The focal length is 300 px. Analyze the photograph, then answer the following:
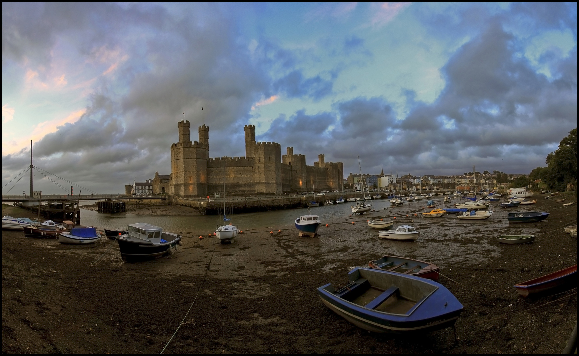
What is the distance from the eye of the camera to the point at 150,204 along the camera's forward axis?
46.9m

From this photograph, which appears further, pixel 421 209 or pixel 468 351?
pixel 421 209

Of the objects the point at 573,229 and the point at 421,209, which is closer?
the point at 573,229

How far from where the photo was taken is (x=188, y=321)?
612cm

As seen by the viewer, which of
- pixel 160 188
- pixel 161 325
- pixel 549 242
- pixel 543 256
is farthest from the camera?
pixel 160 188

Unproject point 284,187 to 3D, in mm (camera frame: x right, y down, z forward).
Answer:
(-997, 1723, 55688)

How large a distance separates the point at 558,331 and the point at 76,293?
958 centimetres

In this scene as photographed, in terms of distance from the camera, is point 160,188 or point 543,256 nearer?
point 543,256

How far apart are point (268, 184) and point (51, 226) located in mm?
33366

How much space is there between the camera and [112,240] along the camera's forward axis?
17.1 metres

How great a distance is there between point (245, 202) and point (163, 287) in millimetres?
29688

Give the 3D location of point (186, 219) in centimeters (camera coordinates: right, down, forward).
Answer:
(-1027, 414, 3017)

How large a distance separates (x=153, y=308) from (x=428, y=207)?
3339 centimetres

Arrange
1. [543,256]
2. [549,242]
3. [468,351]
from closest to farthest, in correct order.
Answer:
[468,351] < [543,256] < [549,242]

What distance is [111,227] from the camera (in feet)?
80.1

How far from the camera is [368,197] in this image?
67812 mm

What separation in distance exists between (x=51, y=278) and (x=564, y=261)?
13.6 m

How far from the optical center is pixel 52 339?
4.80 m

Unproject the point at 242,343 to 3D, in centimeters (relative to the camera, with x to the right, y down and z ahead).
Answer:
(-83, 289, 532)

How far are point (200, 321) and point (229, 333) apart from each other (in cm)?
85

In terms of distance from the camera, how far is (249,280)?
9.19 metres

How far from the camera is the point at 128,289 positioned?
8141mm

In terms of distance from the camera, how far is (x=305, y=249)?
13914 mm
